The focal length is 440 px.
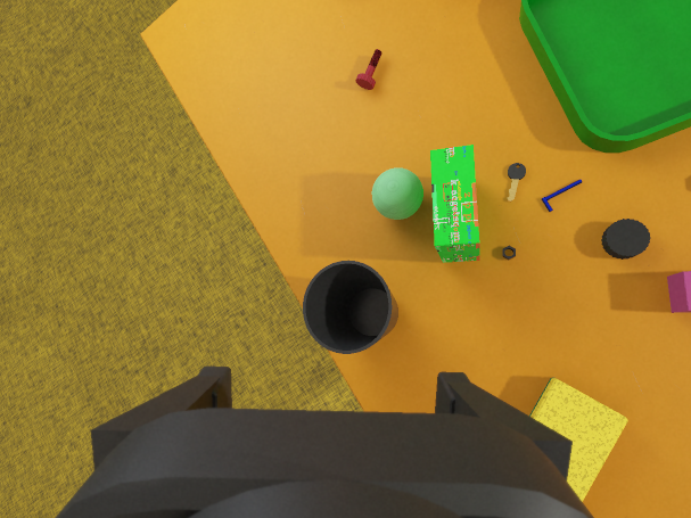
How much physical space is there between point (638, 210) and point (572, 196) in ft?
0.200

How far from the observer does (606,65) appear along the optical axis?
467mm

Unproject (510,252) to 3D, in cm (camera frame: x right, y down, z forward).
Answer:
(17.6, -0.7, 46.6)

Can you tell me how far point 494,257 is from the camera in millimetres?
470

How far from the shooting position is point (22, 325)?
5.700 feet

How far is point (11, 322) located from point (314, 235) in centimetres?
181.9

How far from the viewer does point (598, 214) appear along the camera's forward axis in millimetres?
448

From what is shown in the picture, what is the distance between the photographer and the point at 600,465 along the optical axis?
1.276 ft

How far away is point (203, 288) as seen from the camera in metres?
1.519

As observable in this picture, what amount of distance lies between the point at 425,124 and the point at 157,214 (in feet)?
4.490

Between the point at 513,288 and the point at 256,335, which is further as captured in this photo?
the point at 256,335

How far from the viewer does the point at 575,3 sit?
48.7 centimetres

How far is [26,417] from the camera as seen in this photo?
165.4 centimetres

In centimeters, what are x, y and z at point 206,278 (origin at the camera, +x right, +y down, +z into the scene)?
(-48.6, 6.8, 152.1)

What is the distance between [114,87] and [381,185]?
1784 millimetres
